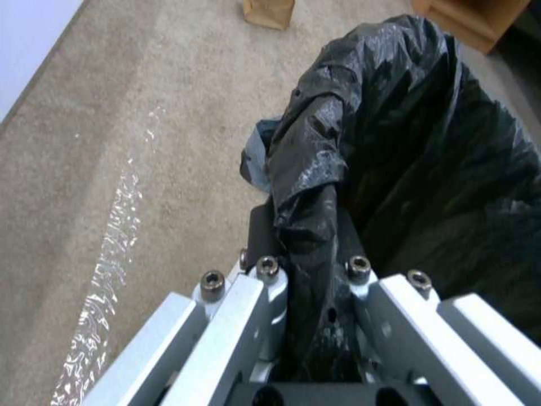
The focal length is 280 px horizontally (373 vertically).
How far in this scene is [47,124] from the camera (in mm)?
471

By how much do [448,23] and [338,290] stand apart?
1.55 metres

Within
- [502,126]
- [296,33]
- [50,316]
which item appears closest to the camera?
[502,126]

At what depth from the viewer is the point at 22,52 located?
449mm

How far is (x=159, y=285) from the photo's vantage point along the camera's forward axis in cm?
42.4

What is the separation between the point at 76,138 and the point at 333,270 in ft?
1.76

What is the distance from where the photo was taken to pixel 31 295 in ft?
1.20

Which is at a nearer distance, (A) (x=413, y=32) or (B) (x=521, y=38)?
(A) (x=413, y=32)

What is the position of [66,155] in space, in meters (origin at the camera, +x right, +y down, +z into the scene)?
(-0.342, -0.059, 0.460)

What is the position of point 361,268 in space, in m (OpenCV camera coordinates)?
(0.032, 0.017, 0.098)

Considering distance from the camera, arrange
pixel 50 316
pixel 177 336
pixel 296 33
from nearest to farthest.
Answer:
pixel 177 336, pixel 50 316, pixel 296 33

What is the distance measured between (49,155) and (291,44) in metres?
0.64

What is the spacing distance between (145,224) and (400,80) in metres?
0.42

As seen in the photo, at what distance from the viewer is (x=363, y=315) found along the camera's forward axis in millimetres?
95

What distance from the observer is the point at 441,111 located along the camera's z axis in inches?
6.68

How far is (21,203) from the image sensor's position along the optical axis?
40.7cm

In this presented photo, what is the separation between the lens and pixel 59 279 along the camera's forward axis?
0.38 meters

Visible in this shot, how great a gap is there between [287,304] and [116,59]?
0.64 metres

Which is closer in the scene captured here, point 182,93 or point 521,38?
point 182,93

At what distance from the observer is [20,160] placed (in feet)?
1.42

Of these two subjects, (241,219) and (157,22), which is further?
(157,22)

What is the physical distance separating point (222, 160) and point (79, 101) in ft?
0.90

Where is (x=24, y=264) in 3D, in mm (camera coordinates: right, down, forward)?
(-339, 63, 377)
